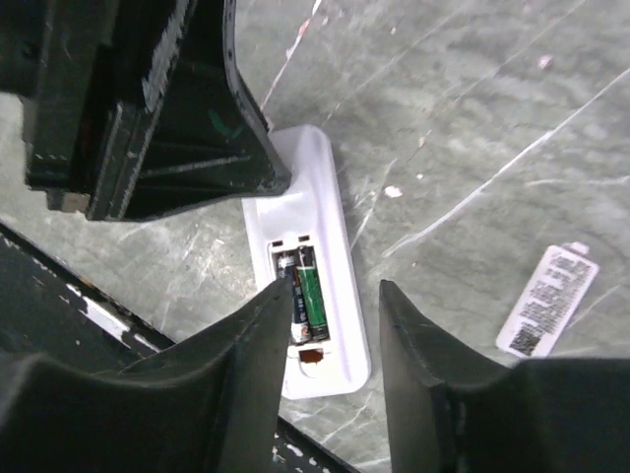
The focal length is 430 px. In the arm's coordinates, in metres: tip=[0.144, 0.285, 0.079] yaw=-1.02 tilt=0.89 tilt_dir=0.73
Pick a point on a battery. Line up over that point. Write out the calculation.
Battery: at (309, 276)
Spot straight below the gripper: (369, 271)
Error right in the image: about -0.026 m
Error up in the image: about -0.002 m
Image right, in the arm's axes = (cos(yaw), sin(yaw)) = (cos(-1.02), sin(-1.02)) = (0.523, -0.852)
Image up, in the arm's axes = (-sin(yaw), cos(yaw)) = (0.852, 0.523)
Move = error right * image right + error up * image up = -0.026 * (0.523, -0.852) + (-0.002) * (0.852, 0.523) = (-0.015, 0.021) m
Target = tip + move = (0.144, 0.285) + (-0.015, 0.021) = (0.129, 0.306) m
Distance to move = sqrt((-0.015)^2 + 0.021^2) = 0.026 m
Lined up before moving (within 0.02 m)? 0.026 >= 0.02, so no
